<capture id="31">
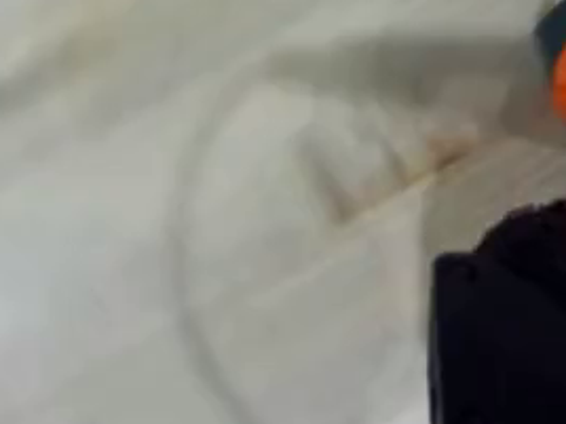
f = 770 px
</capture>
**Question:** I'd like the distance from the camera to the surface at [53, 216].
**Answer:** 390mm.

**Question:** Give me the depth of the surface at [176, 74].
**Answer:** 372mm.

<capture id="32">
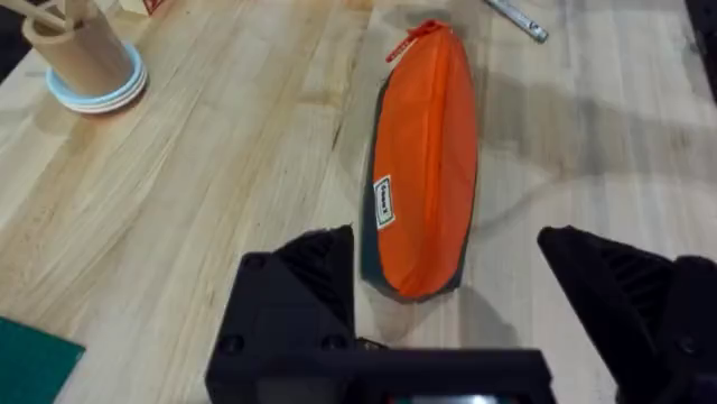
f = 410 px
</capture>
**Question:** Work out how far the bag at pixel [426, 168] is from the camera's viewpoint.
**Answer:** 254mm.

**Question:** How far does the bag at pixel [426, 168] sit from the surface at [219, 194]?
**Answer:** 180mm.

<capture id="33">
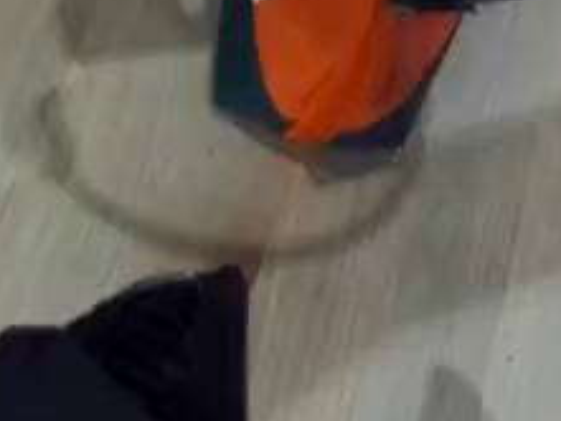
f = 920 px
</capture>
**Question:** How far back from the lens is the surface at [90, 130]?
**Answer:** 335mm.

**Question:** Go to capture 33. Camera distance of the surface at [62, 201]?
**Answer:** 324mm.

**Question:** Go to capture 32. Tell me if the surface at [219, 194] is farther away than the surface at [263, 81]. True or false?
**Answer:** False.

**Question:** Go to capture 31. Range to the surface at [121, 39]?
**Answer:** 375mm.

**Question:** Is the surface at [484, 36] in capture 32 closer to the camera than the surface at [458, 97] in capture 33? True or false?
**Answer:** False.

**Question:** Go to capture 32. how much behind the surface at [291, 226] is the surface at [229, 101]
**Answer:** 56mm.

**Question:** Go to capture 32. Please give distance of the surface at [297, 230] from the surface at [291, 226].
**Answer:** 6mm.

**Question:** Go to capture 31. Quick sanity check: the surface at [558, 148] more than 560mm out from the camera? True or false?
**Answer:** False.

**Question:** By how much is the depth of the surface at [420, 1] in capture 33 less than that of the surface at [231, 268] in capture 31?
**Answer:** 109mm.

